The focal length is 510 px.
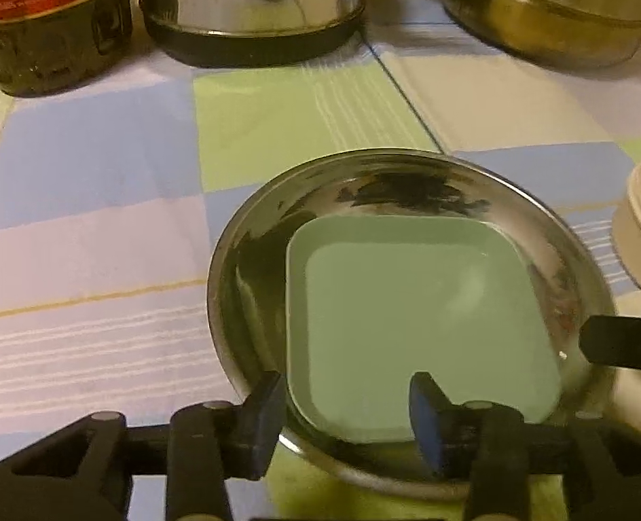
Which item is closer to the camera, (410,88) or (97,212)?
(97,212)

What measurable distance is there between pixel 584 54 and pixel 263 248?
394 millimetres

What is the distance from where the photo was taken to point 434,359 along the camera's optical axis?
0.836 feet

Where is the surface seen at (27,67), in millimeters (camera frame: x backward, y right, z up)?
(-371, -260, 168)

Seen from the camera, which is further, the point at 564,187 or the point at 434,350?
the point at 564,187

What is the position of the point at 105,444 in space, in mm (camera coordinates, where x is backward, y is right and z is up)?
(-83, -40, -33)

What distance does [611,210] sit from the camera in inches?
13.12

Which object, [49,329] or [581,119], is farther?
[581,119]

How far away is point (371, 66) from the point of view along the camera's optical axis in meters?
0.438

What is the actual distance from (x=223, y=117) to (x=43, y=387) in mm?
242

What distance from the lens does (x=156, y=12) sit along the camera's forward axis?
0.405 m

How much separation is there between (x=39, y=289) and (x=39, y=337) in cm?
3.4

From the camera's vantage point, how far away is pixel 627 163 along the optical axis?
37.1 centimetres

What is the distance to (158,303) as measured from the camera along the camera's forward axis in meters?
0.271

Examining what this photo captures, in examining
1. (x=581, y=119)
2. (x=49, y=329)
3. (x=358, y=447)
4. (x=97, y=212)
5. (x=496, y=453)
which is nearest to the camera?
(x=496, y=453)

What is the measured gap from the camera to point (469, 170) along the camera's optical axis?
309mm

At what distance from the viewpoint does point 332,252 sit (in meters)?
0.294

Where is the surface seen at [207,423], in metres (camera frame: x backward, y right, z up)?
(-0.095, -0.022, -0.032)

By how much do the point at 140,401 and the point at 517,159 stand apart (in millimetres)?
308

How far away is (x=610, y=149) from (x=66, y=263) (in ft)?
1.406

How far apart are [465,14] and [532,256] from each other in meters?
0.323

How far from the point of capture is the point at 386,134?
1.231 ft

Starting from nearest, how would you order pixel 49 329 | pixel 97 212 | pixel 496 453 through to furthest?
pixel 496 453 → pixel 49 329 → pixel 97 212
